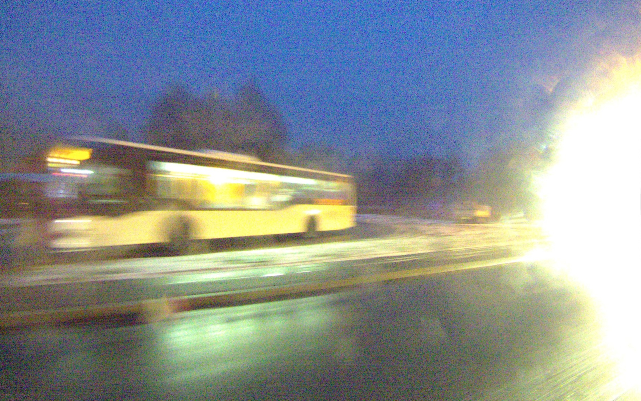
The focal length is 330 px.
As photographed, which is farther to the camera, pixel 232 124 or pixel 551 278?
pixel 232 124

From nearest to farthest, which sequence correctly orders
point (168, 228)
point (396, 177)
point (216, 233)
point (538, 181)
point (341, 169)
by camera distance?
1. point (168, 228)
2. point (216, 233)
3. point (341, 169)
4. point (538, 181)
5. point (396, 177)

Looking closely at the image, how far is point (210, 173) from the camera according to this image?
10765 millimetres

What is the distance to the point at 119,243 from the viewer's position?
865 centimetres

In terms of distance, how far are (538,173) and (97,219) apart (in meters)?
41.5

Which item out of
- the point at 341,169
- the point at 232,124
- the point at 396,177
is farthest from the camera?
the point at 396,177

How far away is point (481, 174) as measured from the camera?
159 feet

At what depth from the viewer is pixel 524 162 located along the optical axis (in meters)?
40.3

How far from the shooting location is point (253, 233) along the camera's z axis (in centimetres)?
1208

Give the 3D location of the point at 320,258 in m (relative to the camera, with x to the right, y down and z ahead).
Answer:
(-0.07, 1.30, 8.05)

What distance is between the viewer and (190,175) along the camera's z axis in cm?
1028

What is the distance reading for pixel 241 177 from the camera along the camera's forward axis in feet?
38.2

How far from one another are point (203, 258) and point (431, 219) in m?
20.6

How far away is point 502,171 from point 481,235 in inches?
936

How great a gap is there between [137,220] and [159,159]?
1804 mm

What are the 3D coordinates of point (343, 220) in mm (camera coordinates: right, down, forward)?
(1017, 847, 16457)

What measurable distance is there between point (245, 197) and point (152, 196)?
3.27 metres

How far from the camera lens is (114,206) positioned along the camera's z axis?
28.2 feet

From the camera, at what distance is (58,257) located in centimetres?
786

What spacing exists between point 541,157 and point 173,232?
140 ft

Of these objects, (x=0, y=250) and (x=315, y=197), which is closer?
(x=0, y=250)

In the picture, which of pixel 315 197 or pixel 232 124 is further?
pixel 232 124

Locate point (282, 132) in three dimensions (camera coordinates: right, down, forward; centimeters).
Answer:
(-258, -438, 2127)
